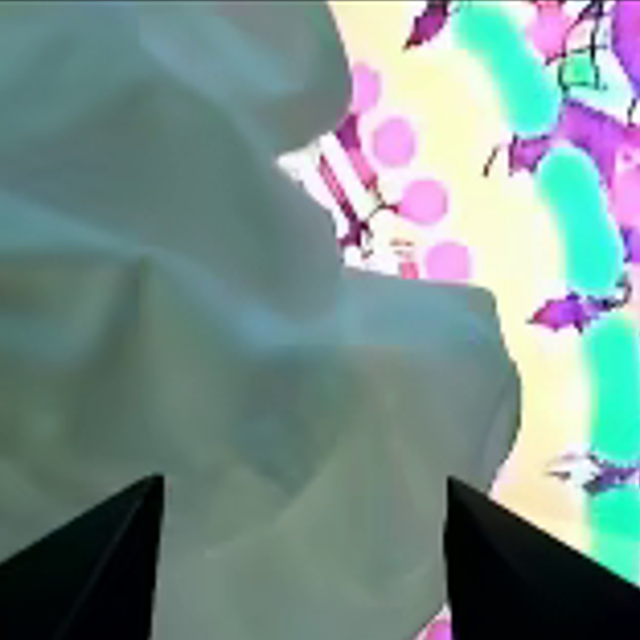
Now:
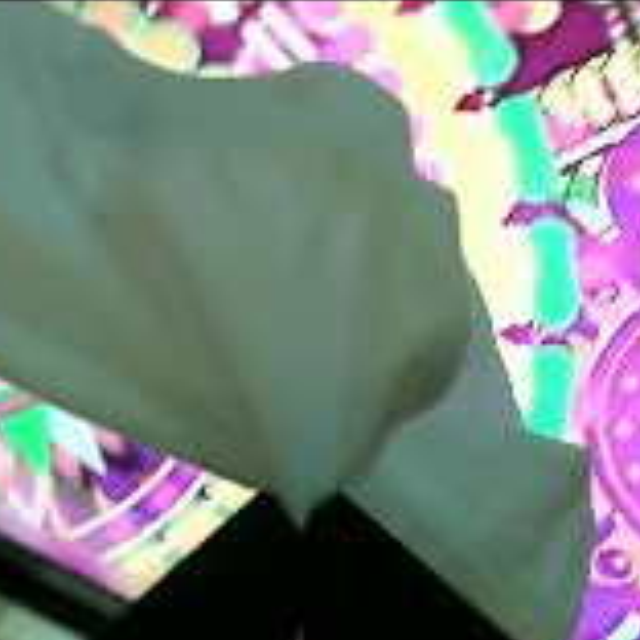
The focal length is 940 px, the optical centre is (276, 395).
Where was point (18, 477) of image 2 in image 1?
hidden
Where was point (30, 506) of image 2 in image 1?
hidden
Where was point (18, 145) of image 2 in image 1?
out of view
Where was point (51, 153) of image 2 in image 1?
out of view
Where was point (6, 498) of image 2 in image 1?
hidden
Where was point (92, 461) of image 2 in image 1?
hidden
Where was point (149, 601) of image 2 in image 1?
on the gripper
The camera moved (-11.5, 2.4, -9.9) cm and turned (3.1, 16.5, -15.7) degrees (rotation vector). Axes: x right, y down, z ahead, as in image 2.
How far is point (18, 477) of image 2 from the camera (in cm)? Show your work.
In image 1: hidden, so can't triangulate
Depth by eye ≈ 51.3 cm
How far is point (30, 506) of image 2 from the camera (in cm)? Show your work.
In image 1: hidden, so can't triangulate
Depth by eye ≈ 51.2 cm
